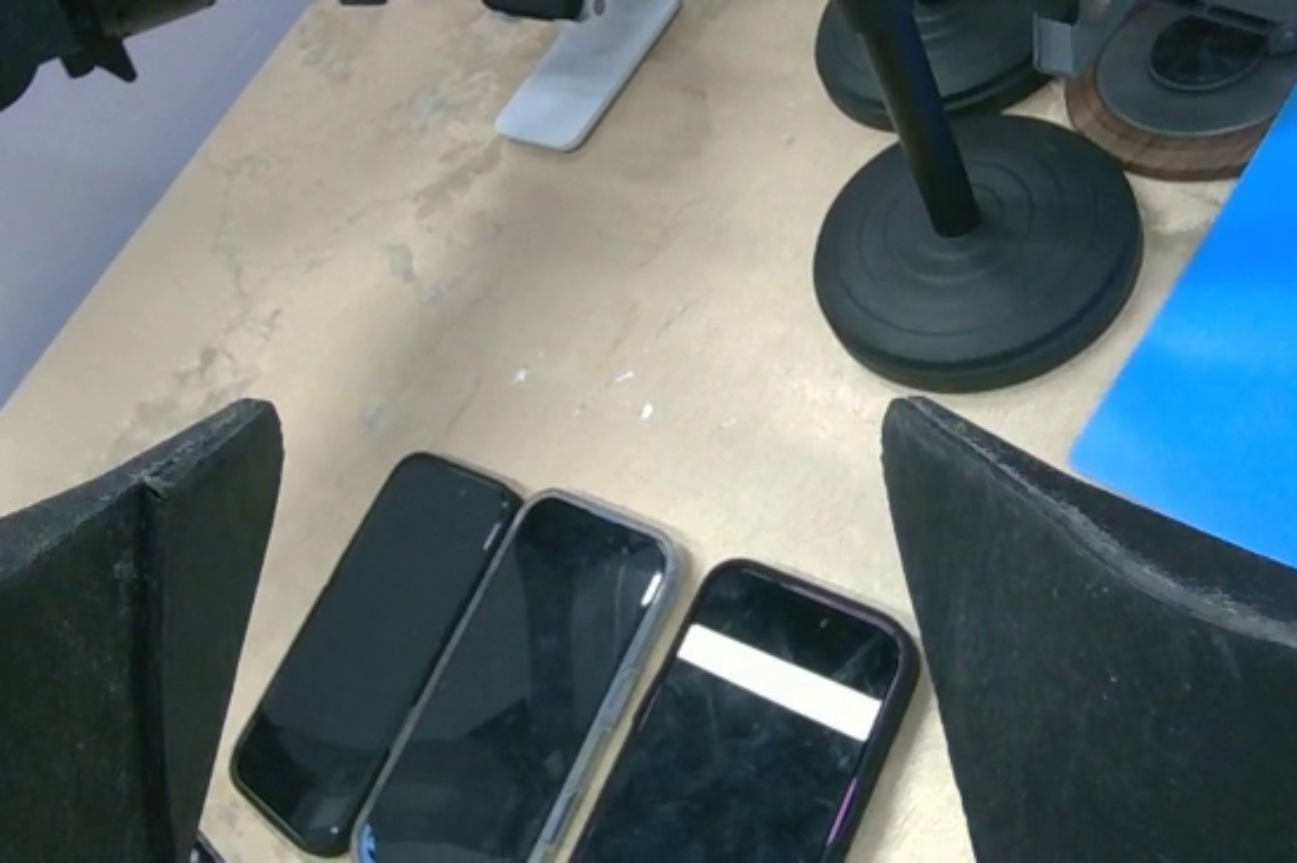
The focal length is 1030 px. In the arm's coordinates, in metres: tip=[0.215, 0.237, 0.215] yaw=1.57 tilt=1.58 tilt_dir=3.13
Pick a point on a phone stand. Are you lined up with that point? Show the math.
Phone stand: at (604, 43)
Spot straight below the gripper: (948, 759)
Offset right in the picture ≈ -0.093 m
Offset up in the picture ≈ 0.369 m
Picture right, in the arm's axes = (cos(yaw), sin(yaw)) = (cos(1.57), sin(1.57)) = (0.001, 1.000)
Picture up, in the arm's axes = (-sin(yaw), cos(yaw)) = (-1.000, 0.001)
Move = offset right × picture right + offset up × picture up = -0.093 × (0.001, 1.000) + 0.369 × (-1.000, 0.001) = (-0.369, -0.093) m
Goal = tip + move = (0.215, 0.237) + (-0.369, -0.093) = (-0.154, 0.144) m
Distance to move = √((-0.369)² + (-0.093)²) = 0.381 m
Lined up (within 0.02 m)? 0.381 ≥ 0.02, so no
